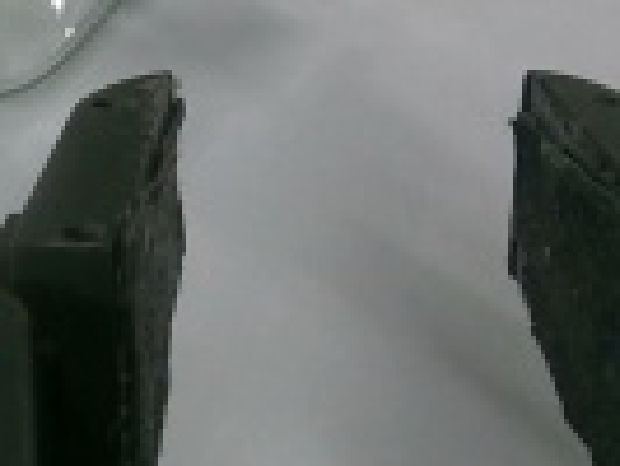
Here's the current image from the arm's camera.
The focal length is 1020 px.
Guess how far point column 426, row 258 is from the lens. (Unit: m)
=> 0.143 m
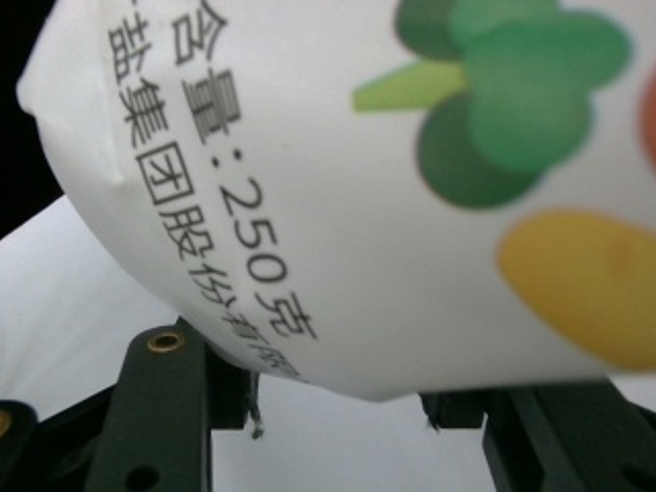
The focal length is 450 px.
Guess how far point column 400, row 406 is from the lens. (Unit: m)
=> 0.159 m
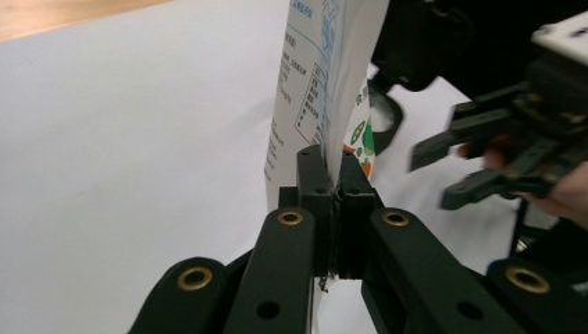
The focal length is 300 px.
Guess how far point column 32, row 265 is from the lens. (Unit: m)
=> 0.189 m
